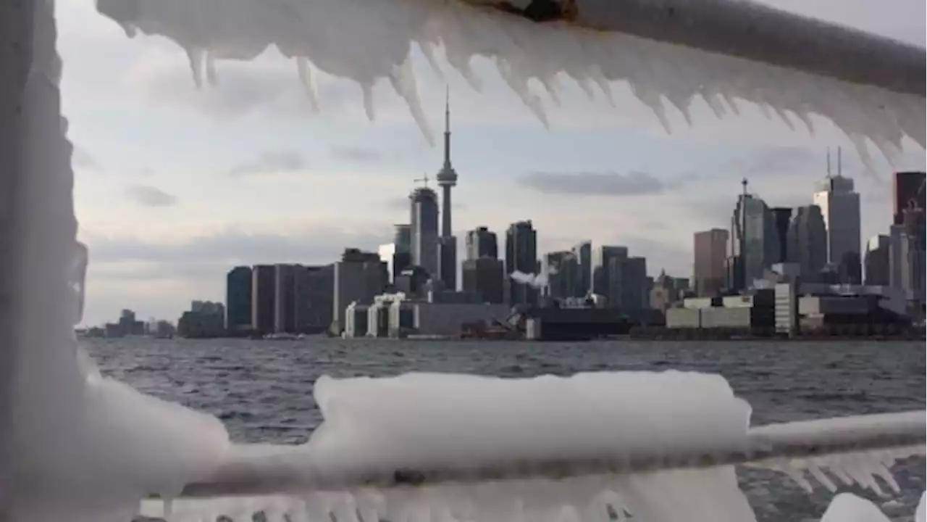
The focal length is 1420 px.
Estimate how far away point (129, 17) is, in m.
1.154
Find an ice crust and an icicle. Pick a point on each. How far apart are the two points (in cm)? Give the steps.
Ice crust: pixel (522, 420), depth: about 135.2 cm
Icicle: pixel (411, 98), depth: about 127.6 cm
Offset in the image plane: about 31.6 cm
Depth offset = 135.2 - 127.6 = 7.6 cm
Distance = sqrt(offset in the image plane^2 + depth offset^2) = sqrt(31.6^2 + 7.6^2) = 32.5 cm
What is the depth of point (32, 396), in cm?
109.4
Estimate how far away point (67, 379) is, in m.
1.114
